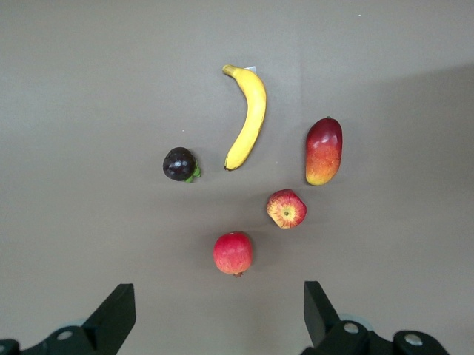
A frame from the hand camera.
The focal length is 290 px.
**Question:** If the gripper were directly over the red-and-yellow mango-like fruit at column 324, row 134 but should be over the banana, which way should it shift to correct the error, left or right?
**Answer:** left

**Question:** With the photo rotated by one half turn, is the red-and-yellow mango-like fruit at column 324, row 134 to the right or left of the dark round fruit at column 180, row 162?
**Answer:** left

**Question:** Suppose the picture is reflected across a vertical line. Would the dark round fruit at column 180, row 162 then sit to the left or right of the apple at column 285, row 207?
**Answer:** right

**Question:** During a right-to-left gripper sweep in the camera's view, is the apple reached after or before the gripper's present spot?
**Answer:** before

